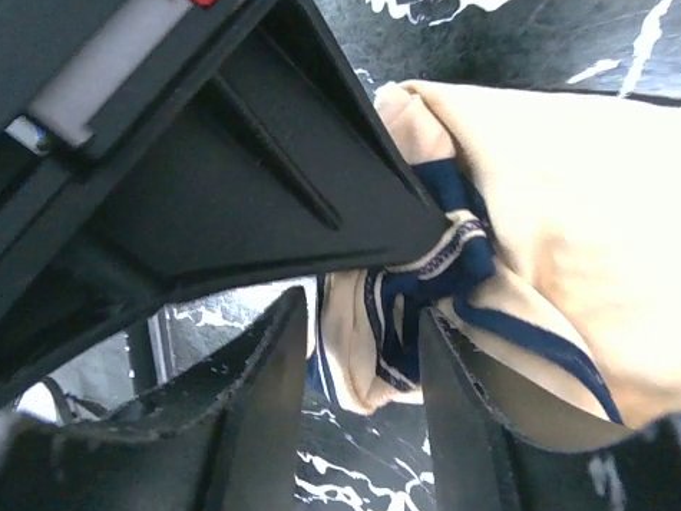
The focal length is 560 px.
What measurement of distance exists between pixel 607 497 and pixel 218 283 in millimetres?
81

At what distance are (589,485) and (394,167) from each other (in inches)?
3.79

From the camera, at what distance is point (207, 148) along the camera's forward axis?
0.107m

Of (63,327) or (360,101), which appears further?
(360,101)

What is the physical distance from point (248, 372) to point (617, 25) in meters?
0.108

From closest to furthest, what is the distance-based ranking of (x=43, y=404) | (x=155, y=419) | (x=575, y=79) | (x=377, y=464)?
(x=155, y=419)
(x=575, y=79)
(x=377, y=464)
(x=43, y=404)

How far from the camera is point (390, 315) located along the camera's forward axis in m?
0.156

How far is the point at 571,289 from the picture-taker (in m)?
0.139

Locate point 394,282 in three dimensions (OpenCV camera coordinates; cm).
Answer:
(1.5, 0.7, 15.1)

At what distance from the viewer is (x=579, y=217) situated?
0.133 meters

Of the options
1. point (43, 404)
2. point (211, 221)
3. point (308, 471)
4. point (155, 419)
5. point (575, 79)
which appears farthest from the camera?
point (43, 404)

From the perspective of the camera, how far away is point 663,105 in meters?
0.119

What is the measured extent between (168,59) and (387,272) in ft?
0.268

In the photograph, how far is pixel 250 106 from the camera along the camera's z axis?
0.109 meters

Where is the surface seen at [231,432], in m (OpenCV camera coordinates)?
(-0.014, 0.023, 0.074)

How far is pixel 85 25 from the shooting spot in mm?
79

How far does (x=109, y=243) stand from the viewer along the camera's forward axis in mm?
98

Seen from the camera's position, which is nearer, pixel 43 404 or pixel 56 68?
pixel 56 68

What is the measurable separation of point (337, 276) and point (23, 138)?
8.2cm

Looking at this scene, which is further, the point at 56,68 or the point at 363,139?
the point at 363,139

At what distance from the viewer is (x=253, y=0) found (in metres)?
0.095

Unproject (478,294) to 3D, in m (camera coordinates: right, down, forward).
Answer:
(0.036, 0.010, 0.147)

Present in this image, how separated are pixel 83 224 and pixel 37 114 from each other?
0.020m
